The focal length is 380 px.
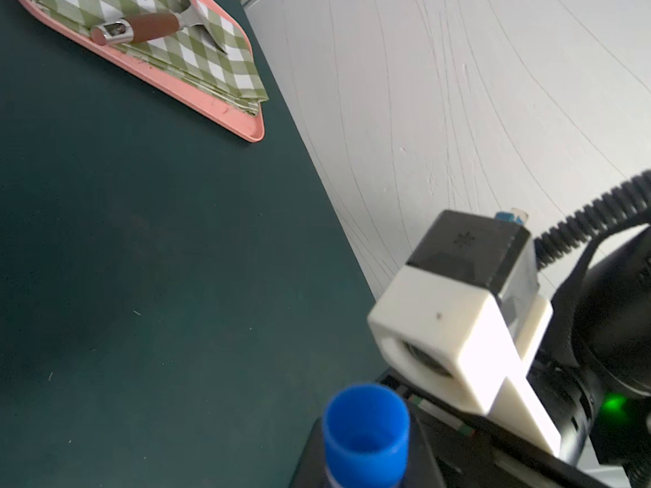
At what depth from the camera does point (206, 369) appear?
365 mm

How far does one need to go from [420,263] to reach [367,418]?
0.162 feet

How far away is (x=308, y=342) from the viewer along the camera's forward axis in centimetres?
50.0

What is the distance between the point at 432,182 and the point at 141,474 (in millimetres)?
547

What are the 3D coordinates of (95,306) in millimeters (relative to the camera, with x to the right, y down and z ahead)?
(-173, 44, 307)

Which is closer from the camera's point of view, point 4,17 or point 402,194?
point 4,17

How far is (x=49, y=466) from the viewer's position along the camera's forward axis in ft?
0.828

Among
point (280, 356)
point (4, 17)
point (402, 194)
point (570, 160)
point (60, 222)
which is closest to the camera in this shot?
point (60, 222)

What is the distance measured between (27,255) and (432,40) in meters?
0.592

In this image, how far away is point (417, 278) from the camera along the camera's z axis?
0.339ft

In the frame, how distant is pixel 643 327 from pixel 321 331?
41.7cm

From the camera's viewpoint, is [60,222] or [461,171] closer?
[60,222]

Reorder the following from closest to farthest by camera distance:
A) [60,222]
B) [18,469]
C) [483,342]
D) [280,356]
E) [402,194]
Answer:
[483,342]
[18,469]
[60,222]
[280,356]
[402,194]

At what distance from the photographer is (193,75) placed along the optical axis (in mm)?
482

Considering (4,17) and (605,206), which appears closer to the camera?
(605,206)

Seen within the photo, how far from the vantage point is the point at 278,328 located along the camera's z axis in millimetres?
463

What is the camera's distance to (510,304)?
0.097 m

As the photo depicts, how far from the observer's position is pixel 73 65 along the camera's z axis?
365 mm

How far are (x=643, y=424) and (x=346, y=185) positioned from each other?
1.950 feet

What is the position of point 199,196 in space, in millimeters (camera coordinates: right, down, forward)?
(-138, -50, 435)

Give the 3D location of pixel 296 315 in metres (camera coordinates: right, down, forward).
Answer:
(-0.035, 0.086, 0.498)

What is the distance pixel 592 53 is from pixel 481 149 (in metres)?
0.198

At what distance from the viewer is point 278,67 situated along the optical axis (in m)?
0.723
